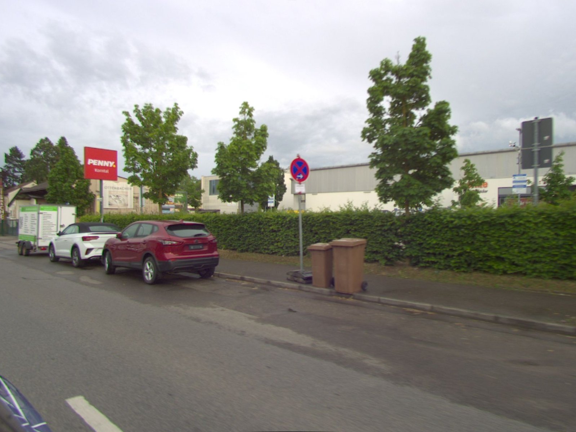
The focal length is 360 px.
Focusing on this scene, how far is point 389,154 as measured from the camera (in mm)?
10293

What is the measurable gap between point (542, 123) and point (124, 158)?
17763mm

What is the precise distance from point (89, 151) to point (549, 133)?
24.5 m

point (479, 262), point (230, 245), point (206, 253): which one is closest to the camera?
point (479, 262)

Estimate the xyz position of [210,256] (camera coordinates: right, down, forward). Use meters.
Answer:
(-2.02, 1.03, 9.41)

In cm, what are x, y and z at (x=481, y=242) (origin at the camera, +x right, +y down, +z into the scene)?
(449, 59, 825)

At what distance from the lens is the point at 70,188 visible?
33.4 meters

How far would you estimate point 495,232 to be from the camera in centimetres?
804

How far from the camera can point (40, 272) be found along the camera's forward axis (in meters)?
11.1

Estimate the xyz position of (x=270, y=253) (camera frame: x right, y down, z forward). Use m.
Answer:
(-0.64, 1.34, 13.14)

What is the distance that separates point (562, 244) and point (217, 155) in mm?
10857

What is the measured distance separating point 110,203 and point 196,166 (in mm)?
28473

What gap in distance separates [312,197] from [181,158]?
3956 cm

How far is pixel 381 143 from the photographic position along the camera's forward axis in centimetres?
912

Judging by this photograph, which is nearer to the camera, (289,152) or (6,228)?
(289,152)

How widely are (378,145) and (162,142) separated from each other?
41.4ft

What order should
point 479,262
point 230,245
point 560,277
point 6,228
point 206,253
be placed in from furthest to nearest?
point 6,228 → point 230,245 → point 206,253 → point 479,262 → point 560,277

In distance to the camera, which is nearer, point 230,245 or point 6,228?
point 230,245

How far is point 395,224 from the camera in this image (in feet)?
32.7

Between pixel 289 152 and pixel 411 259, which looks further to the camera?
pixel 411 259

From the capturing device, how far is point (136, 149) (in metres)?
18.9

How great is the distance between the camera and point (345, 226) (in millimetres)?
10708

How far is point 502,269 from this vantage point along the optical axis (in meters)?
8.06
